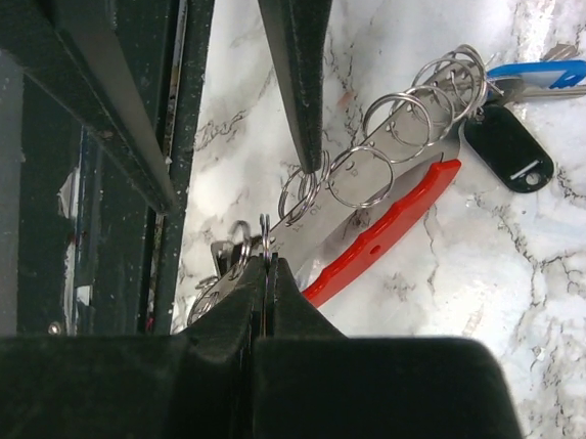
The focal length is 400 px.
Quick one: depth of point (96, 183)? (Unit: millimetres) 286 millimetres.
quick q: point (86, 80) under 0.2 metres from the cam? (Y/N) Y.
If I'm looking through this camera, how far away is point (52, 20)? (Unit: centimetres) 8 centimetres.
